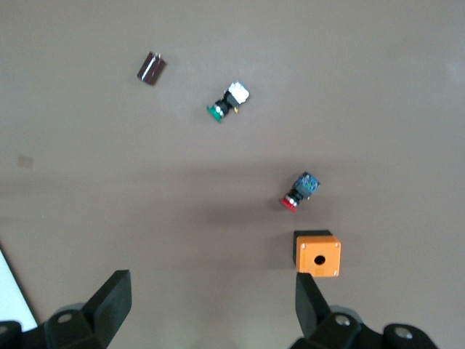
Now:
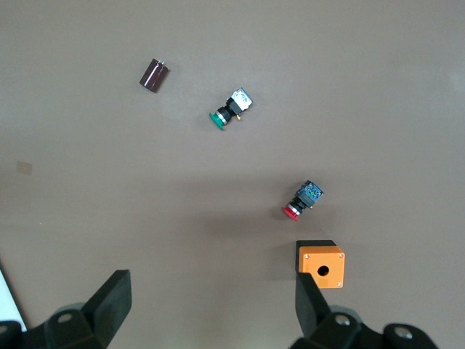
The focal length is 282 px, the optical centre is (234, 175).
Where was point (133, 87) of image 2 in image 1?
[130, 80]
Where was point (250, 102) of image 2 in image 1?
[247, 94]
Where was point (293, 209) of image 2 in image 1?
[291, 200]
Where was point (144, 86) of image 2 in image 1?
[142, 80]
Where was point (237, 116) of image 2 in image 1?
[234, 109]
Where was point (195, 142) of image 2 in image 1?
[193, 135]
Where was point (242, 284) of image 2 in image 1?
[241, 273]
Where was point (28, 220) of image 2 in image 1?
[31, 213]
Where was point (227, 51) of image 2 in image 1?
[224, 43]
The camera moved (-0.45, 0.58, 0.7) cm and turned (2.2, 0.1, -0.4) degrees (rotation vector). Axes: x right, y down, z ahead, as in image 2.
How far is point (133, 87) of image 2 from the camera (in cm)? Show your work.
Same point in image 1: (130, 80)
Lens distortion: small
With the camera's turn undone = (130, 80) rotated by (-2.2, -0.1, 0.4) degrees = (131, 91)
Parallax in y = 91 − 87 = 4 px, too small to triangulate
Depth ≈ 52.5 cm
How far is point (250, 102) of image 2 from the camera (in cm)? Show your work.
Same point in image 1: (247, 94)
Lens distortion: small
With the camera's turn undone = (247, 94) rotated by (-2.2, -0.1, 0.4) degrees = (247, 106)
Parallax in y = 106 − 102 = 4 px, too small to triangulate
Depth ≈ 50.7 cm
